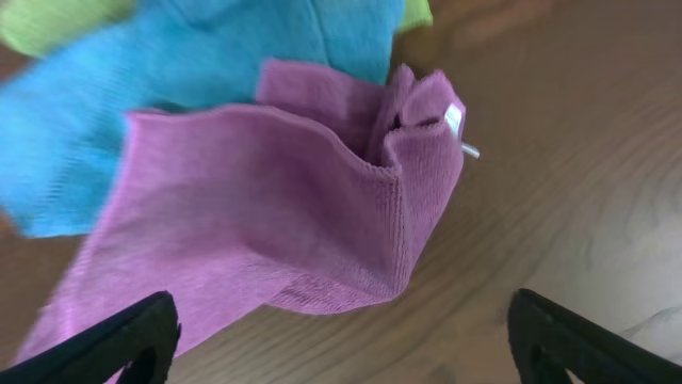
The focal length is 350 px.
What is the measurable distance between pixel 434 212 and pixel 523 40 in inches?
6.62

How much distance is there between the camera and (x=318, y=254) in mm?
176

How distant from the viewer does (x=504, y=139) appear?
24.5 centimetres

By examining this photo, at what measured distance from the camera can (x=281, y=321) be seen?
0.202 meters

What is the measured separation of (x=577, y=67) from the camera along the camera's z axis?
10.46 inches

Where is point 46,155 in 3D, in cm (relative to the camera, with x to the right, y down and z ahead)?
(-16.7, -2.0, 19.6)

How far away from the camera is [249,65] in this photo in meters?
0.188

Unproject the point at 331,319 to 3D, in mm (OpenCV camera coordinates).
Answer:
(-3, 77, 205)

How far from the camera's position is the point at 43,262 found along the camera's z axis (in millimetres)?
193

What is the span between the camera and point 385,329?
0.681 ft

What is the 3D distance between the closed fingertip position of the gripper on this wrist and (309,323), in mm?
118

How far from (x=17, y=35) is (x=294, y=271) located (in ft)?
0.650

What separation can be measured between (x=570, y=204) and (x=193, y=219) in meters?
0.245

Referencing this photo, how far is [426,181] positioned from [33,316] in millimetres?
226

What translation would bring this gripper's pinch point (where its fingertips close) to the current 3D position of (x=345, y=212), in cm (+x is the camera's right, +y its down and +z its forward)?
(0.4, -2.4, 7.8)

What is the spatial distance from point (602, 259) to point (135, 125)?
304 millimetres

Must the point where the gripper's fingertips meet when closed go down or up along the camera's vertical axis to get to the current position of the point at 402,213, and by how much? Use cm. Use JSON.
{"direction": "up", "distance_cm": 2.4}

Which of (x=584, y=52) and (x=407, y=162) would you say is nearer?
(x=407, y=162)

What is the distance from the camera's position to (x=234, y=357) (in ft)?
0.639

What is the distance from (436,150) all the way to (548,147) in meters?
0.130

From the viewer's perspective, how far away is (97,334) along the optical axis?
2.69 inches

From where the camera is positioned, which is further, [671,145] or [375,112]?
[671,145]

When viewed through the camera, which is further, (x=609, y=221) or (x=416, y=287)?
(x=609, y=221)

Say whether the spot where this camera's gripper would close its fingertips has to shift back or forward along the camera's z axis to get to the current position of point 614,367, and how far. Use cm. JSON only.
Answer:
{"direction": "back", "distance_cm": 3.5}

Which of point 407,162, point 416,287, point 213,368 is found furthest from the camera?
point 416,287

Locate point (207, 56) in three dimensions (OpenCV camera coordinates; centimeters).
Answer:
(-7.2, -7.4, 19.0)

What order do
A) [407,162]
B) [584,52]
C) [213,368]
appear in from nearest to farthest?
[407,162] < [213,368] < [584,52]
